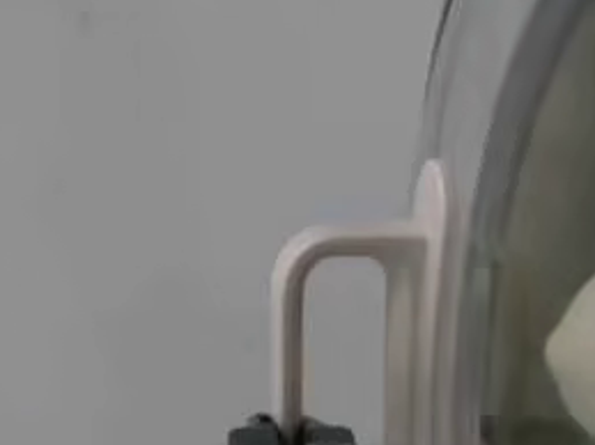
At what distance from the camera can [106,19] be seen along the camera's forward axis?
0.527 meters

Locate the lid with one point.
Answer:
[518, 150]

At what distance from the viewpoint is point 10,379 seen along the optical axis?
548 millimetres

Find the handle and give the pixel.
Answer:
(288, 317)

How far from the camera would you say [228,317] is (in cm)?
55.2

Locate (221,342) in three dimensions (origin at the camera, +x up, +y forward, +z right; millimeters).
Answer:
(-89, 554, -57)

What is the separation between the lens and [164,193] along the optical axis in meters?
0.540

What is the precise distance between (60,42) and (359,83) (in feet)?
0.696

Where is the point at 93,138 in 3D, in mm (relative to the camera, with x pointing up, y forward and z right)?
(59, 534, -147)

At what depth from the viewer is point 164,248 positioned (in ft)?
1.785

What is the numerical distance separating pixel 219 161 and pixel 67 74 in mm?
123

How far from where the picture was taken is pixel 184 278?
0.547 meters

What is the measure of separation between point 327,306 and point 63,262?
0.643 feet

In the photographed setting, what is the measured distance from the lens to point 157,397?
556 millimetres

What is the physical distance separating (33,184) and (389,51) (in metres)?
0.270

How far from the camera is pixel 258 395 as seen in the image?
55.9cm
